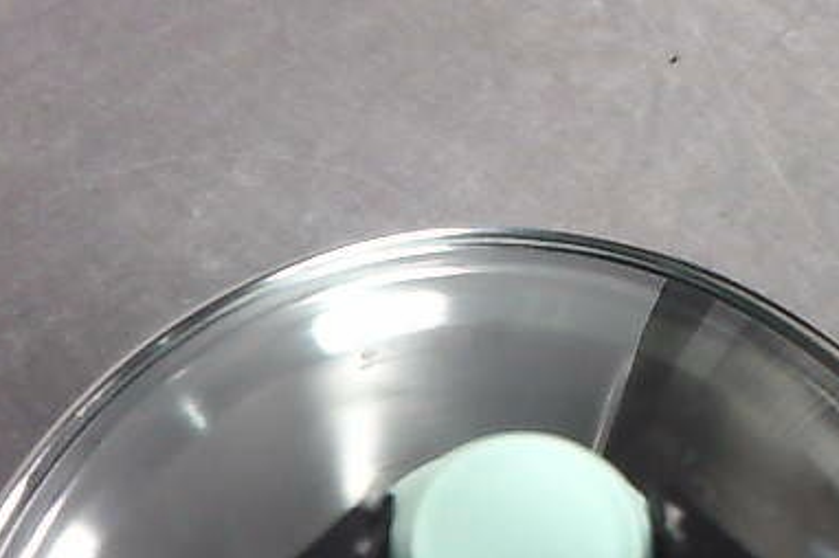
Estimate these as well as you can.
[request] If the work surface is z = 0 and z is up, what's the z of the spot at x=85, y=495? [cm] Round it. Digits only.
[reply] 14
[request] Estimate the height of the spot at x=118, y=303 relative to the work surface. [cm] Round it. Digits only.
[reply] 0
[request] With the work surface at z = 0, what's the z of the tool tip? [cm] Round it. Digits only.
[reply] 17
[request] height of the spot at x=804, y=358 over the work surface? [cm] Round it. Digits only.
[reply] 15
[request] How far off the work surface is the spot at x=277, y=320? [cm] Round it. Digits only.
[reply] 14
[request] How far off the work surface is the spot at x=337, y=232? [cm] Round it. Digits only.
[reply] 0
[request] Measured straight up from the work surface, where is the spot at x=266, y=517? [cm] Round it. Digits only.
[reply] 14
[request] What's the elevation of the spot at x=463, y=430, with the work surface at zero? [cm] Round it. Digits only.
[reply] 14
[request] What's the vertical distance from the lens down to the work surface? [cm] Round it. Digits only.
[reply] 29
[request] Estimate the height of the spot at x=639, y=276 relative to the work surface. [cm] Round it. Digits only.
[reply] 15
